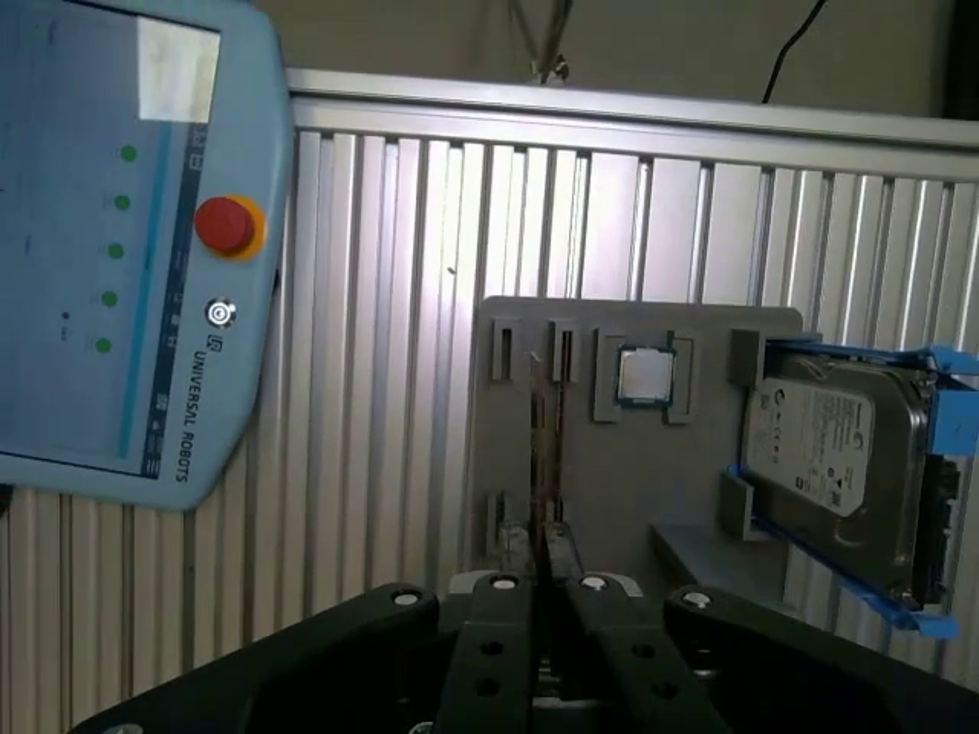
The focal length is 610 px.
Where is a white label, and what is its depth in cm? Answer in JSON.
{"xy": [811, 435], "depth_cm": 30.7}
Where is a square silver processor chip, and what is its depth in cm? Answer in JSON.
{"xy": [644, 367], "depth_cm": 36.8}
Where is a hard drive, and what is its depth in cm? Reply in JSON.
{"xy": [845, 474], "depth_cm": 28.0}
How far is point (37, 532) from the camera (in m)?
0.39
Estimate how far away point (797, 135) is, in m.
0.38
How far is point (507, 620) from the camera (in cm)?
9.7
